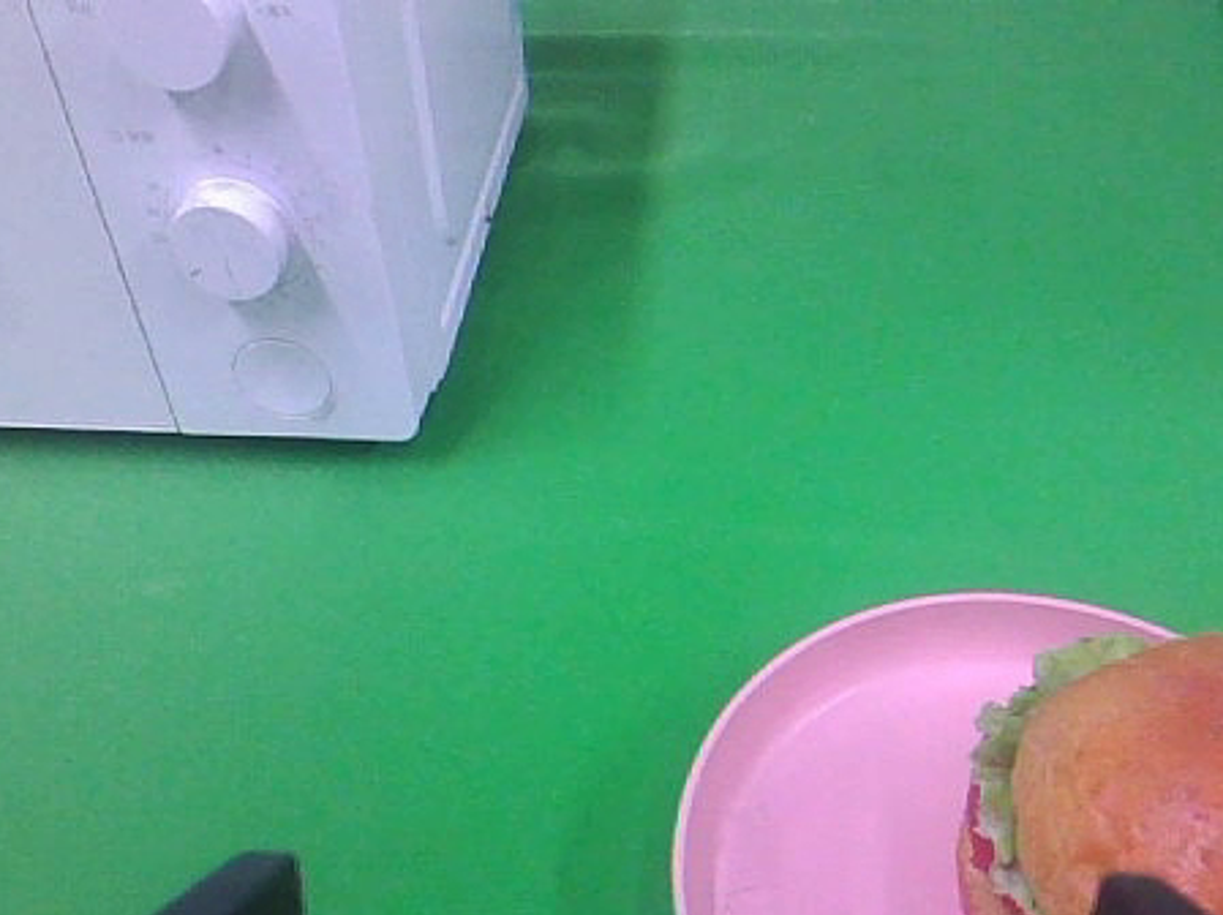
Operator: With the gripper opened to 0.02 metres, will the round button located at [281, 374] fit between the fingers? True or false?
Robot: False.
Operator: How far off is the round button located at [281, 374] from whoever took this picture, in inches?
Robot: ~20.0 inches.
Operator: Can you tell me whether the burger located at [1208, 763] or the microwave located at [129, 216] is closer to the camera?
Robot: The burger.
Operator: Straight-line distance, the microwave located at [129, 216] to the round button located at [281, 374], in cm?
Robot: ~7.4 centimetres.
